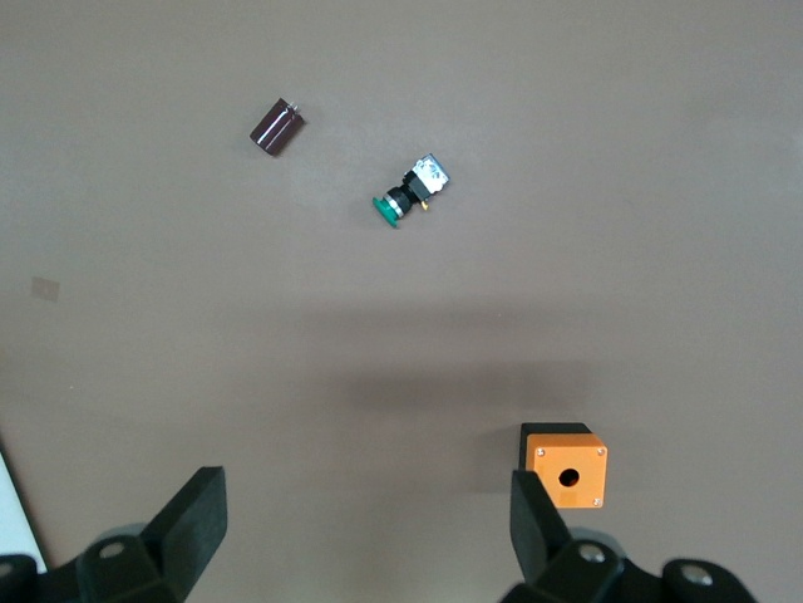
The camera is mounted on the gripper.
**How far must I translate sideways so my jaws align with the orange box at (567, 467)? Round it. Use a full sentence.**
Measured left/right from the fingertips, the orange box sits 7 inches to the right.

**I need to point straight at the small dark block. How much left/right, how much up/down? Round it. Use a full sentence.**
Aligning the claw with the small dark block in the gripper's frame takes 5 inches to the left and 8 inches up.

**quick check: the green-capped button left or right of the tool tip
Use a full sentence.**
Horizontally, the green-capped button is offset from the gripper to the right.

**Robot self-check: advance 7.1 inches in gripper direction; still short of the orange box?**
Yes.

**Distance of the small dark block from the lens? Round it. Use a full sentence.**
The camera sees the small dark block at a depth of 19 inches.

